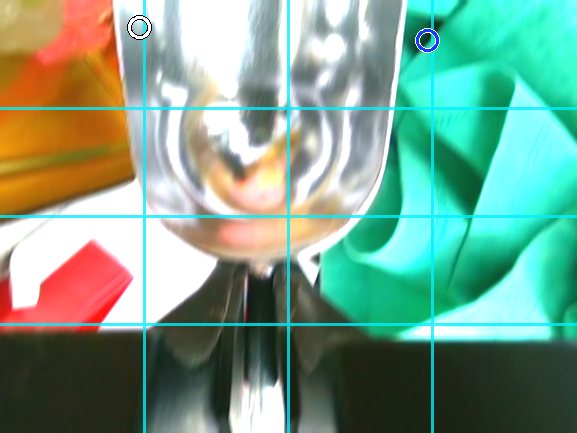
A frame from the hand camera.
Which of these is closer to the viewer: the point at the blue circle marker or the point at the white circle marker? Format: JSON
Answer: {"result": "point at the white circle marker"}
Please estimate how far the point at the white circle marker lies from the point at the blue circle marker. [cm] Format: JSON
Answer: {"result_cm": 18.7}
